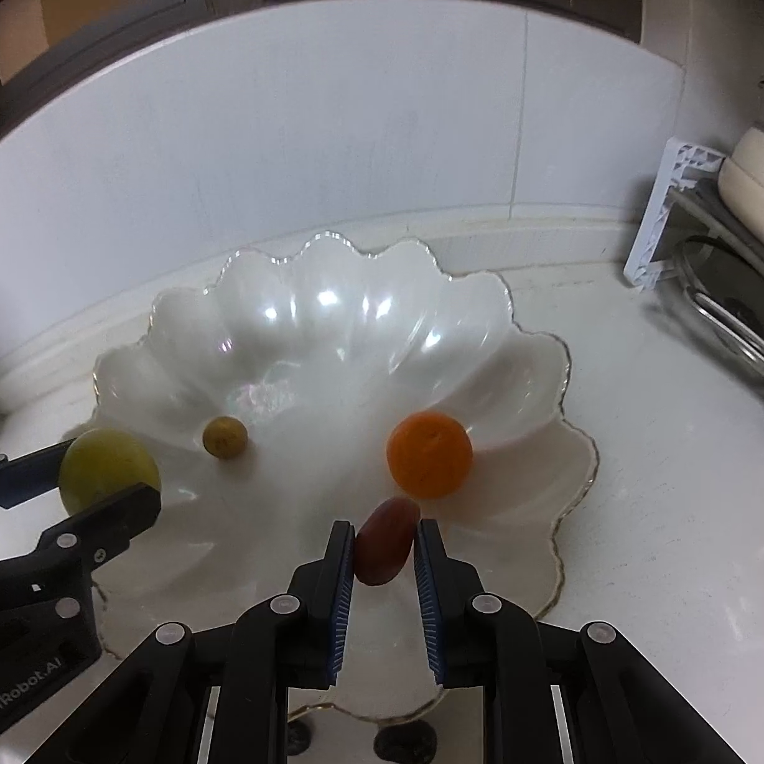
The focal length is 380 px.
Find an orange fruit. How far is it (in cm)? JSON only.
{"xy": [428, 450], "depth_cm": 18.6}
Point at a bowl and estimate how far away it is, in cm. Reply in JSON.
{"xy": [321, 346], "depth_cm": 26.4}
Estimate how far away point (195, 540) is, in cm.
19.8
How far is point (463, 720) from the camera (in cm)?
14.9
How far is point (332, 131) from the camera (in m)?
0.204
